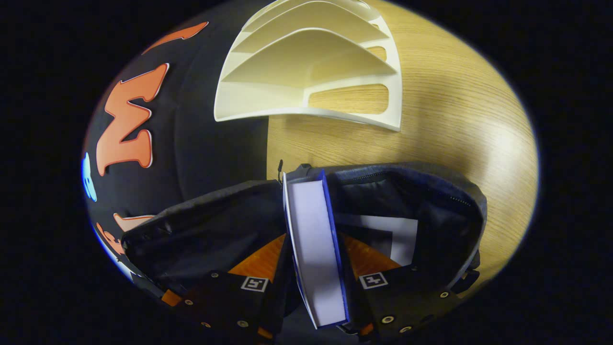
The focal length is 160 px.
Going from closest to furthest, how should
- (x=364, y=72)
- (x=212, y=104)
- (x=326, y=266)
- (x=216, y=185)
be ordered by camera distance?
(x=326, y=266) < (x=364, y=72) < (x=212, y=104) < (x=216, y=185)

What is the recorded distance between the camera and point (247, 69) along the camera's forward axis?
0.167 m

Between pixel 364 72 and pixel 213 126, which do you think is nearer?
pixel 364 72

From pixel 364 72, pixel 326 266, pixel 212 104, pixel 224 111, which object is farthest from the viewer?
pixel 212 104

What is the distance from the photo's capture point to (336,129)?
0.238 metres

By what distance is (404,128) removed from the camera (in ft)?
0.482

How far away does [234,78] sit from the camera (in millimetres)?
192

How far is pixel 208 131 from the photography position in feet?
1.334

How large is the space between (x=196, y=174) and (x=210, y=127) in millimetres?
182

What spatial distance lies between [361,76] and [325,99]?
87mm

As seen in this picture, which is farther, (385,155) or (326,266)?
(385,155)

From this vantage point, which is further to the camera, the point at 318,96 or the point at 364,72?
the point at 318,96

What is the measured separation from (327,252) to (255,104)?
0.276m

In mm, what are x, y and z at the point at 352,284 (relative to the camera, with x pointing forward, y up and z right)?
(61, -67, 25)

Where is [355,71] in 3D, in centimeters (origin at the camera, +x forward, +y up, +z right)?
(17.1, 17.9, 7.2)

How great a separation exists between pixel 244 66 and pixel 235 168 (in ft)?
1.345

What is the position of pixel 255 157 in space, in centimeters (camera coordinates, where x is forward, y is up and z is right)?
(54.4, 7.7, -19.4)

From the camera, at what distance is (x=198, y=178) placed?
1.377ft

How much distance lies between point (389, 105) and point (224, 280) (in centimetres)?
24.0

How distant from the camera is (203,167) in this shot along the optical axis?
1.395 feet

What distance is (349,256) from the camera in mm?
94

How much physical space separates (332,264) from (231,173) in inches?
19.61

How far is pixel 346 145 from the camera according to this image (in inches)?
8.90
